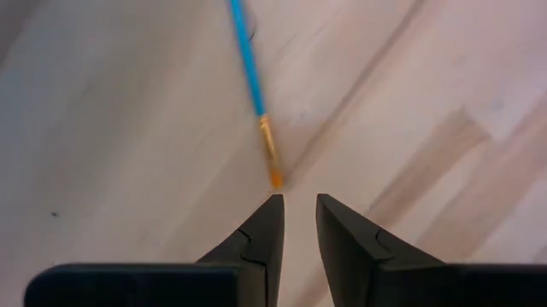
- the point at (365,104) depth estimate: 16 cm
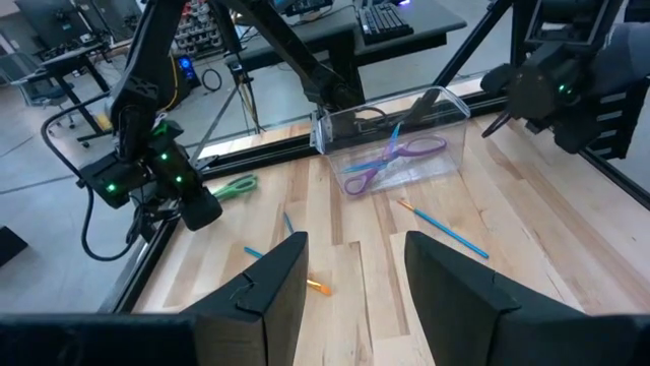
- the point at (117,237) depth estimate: 233 cm
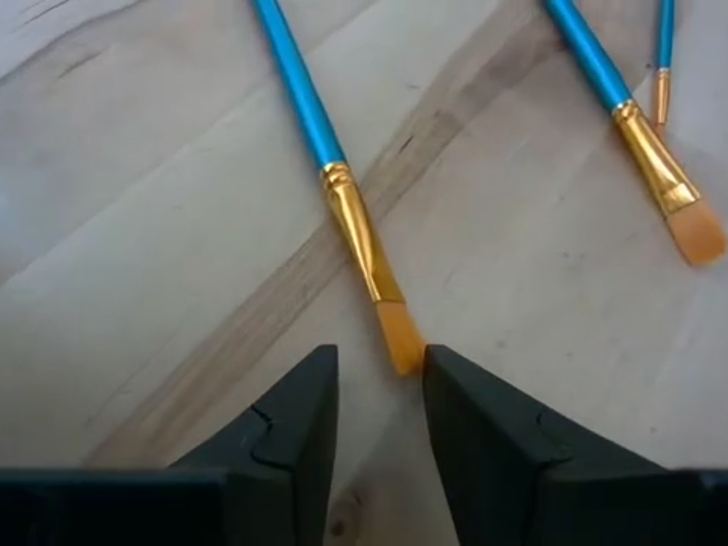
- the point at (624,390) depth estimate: 12 cm
